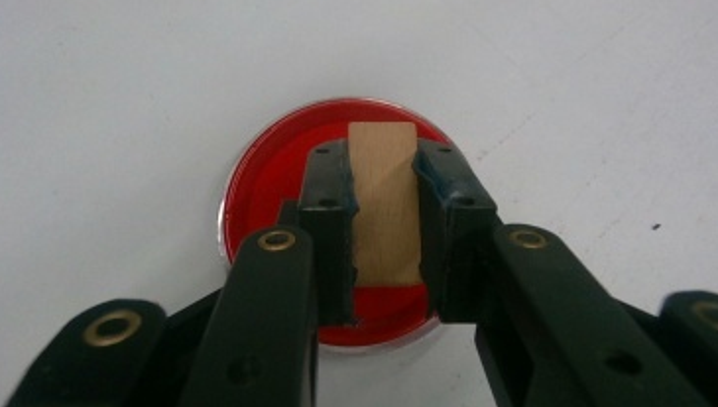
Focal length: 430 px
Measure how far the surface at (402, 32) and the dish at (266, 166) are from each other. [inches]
I'd say 3.0 inches.
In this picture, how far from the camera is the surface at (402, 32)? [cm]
16.2 centimetres, roughly.
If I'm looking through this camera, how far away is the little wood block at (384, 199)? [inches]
It's 4.0 inches away.
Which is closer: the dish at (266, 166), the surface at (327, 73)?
The dish at (266, 166), it seems.
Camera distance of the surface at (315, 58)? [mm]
158 millimetres or so.
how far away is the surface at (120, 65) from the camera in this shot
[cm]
That's 15.5 centimetres.
